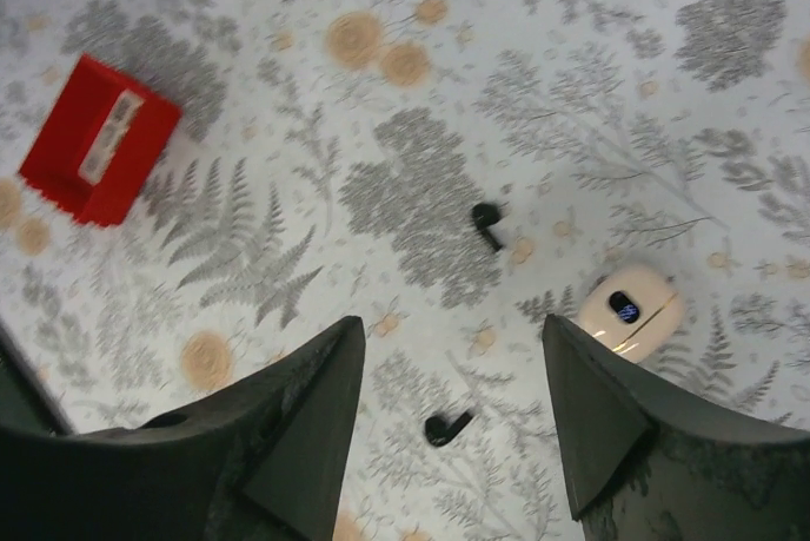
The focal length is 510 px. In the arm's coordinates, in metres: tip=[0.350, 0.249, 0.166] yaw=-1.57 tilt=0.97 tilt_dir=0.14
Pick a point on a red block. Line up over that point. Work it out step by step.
Red block: at (108, 125)
Spot straight below the gripper: (509, 315)
Gap right in the picture ≈ -0.290 m
Gap up in the picture ≈ 0.139 m
Picture right, in the arm's axes = (cos(yaw), sin(yaw)) = (cos(-1.57), sin(-1.57)) = (0.001, -1.000)
Picture up, in the arm's axes = (-sin(yaw), cos(yaw)) = (1.000, 0.001)
Move = gap right × picture right + gap up × picture up = -0.290 × (0.001, -1.000) + 0.139 × (1.000, 0.001) = (0.139, 0.290) m
New position = tip + move = (0.350, 0.249) + (0.139, 0.290) = (0.489, 0.539) m
Distance to move = √(0.139² + 0.290²) = 0.322 m
Lined up to begin with (within 0.02 m)? 0.322 ≥ 0.02, so no
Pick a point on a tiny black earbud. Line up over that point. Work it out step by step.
Tiny black earbud: at (486, 216)
Spot straight below the gripper: (509, 315)
Gap right in the picture ≈ -0.011 m
Gap up in the picture ≈ 0.060 m
Picture right, in the arm's axes = (cos(yaw), sin(yaw)) = (cos(-1.57), sin(-1.57)) = (0.001, -1.000)
Picture up, in the arm's axes = (-sin(yaw), cos(yaw)) = (1.000, 0.001)
Move = gap right × picture right + gap up × picture up = -0.011 × (0.001, -1.000) + 0.060 × (1.000, 0.001) = (0.060, 0.011) m
New position = tip + move = (0.350, 0.249) + (0.060, 0.011) = (0.410, 0.260) m
Distance to move = √(0.060² + 0.011²) = 0.061 m
Lined up to begin with (within 0.02 m)? 0.061 ≥ 0.02, so no
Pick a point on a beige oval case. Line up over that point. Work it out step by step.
Beige oval case: at (636, 337)
Spot straight below the gripper: (509, 315)
Gap right in the picture ≈ 0.070 m
Gap up in the picture ≈ -0.011 m
Picture right, in the arm's axes = (cos(yaw), sin(yaw)) = (cos(-1.57), sin(-1.57)) = (0.001, -1.000)
Picture up, in the arm's axes = (-sin(yaw), cos(yaw)) = (1.000, 0.001)
Move = gap right × picture right + gap up × picture up = 0.070 × (0.001, -1.000) + (-0.011) × (1.000, 0.001) = (-0.011, -0.070) m
New position = tip + move = (0.350, 0.249) + (-0.011, -0.070) = (0.339, 0.179) m
Distance to move = √((-0.011)² + (-0.070)²) = 0.071 m
Lined up to begin with (within 0.02 m)? 0.071 ≥ 0.02, so no
